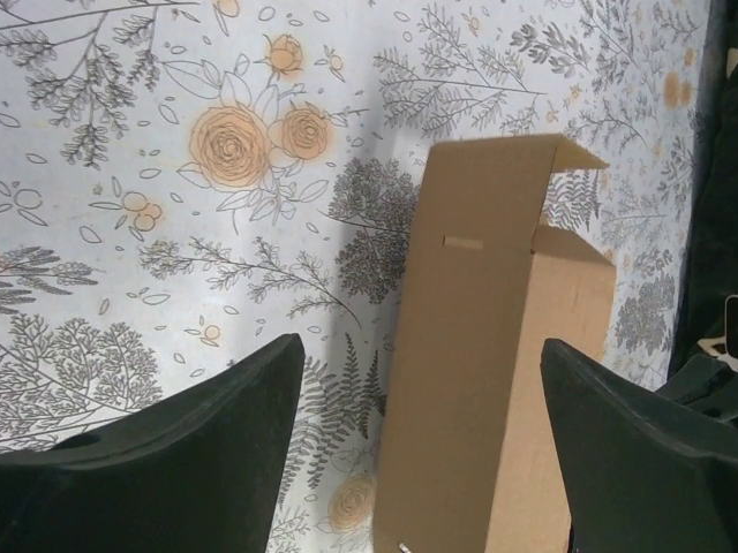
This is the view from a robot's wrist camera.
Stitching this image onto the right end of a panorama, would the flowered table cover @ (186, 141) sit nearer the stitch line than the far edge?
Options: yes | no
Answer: yes
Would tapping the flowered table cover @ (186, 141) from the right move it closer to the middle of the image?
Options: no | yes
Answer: no
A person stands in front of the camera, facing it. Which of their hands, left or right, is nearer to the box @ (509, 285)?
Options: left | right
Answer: left
